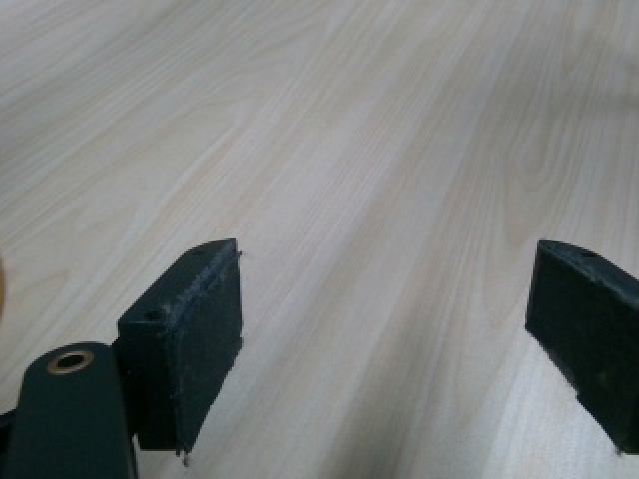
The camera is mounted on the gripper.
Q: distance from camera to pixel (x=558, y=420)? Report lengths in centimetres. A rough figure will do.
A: around 15 centimetres
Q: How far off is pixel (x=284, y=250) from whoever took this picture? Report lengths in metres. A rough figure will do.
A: around 0.19 metres
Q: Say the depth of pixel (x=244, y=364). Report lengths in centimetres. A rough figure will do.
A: around 16 centimetres
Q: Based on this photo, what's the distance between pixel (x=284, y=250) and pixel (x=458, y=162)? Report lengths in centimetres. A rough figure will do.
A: around 10 centimetres
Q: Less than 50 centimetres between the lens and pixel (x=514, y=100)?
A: yes
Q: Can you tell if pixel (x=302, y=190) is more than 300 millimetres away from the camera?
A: no
